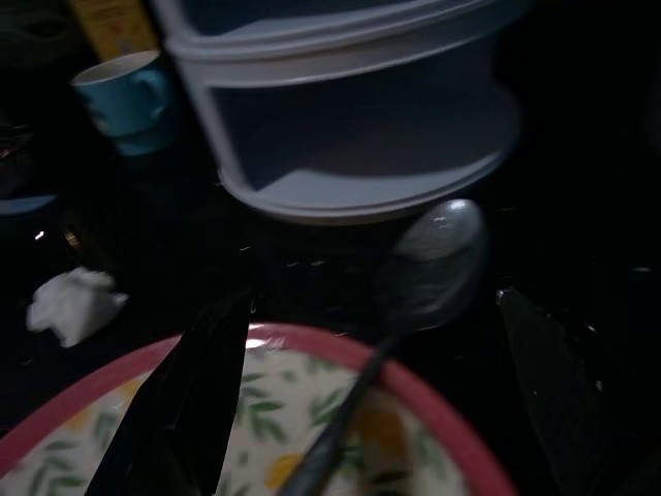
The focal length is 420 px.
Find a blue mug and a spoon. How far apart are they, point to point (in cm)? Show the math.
Blue mug: at (129, 98), depth ≈ 37.6 cm
Spoon: at (430, 258), depth ≈ 22.2 cm
Difference across the image ≈ 27.2 cm
Depth difference = 37.6 - 22.2 = 15.4 cm
Total distance = √(difference across the image² + depth difference²) = √(27.2² + 15.4²) = 31.3 cm
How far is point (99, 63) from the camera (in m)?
0.435
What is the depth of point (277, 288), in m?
0.244
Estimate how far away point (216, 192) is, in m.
0.345
